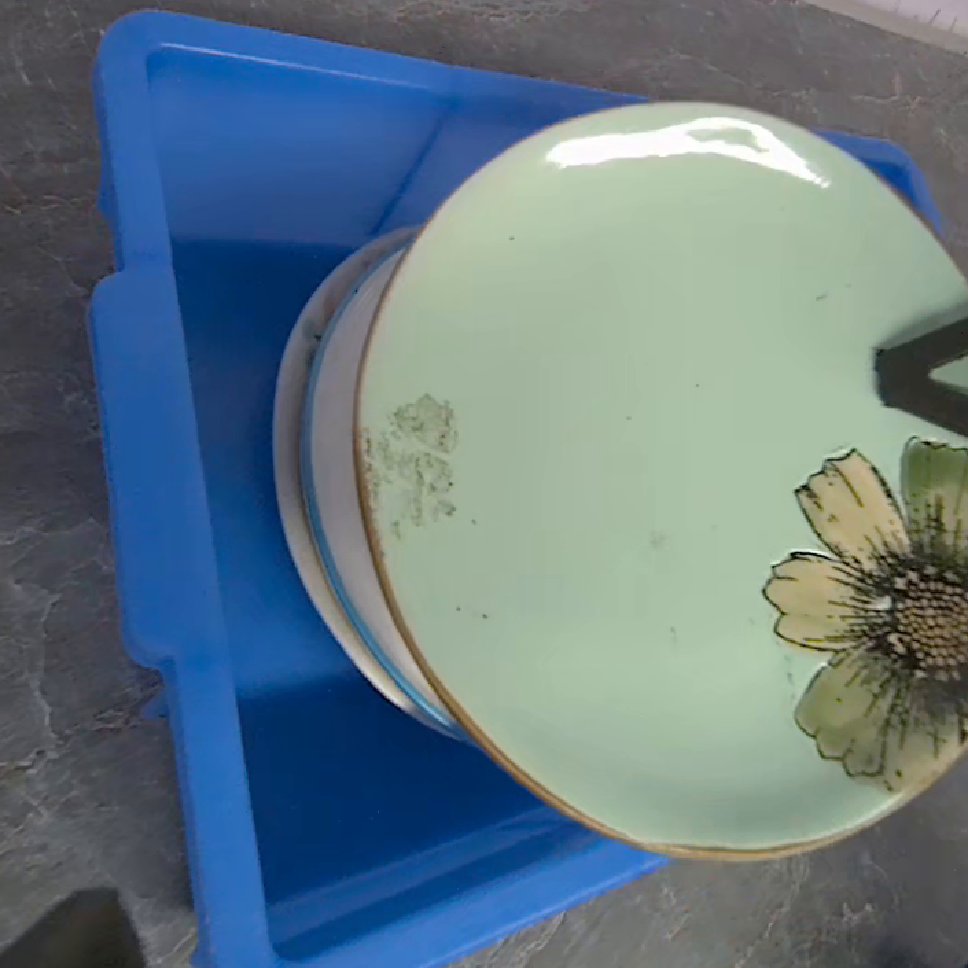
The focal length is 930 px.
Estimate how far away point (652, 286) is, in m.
0.275
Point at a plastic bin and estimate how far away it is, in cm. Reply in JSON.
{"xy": [335, 839], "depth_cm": 29.7}
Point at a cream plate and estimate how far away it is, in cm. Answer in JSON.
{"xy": [711, 577], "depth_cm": 25.9}
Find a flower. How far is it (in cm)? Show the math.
Position in the image: (912, 599)
Opposite edges: (842, 765), (950, 445)
Apparent size = √((950 - 842)² + (765 - 445)²) = 338 px
True size ≈ 9.5 cm
Depth = focal length × true size / apparent size = 930 × 9.5 / 338 = 26.1 cm
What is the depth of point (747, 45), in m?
0.599
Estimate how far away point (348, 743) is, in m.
0.310
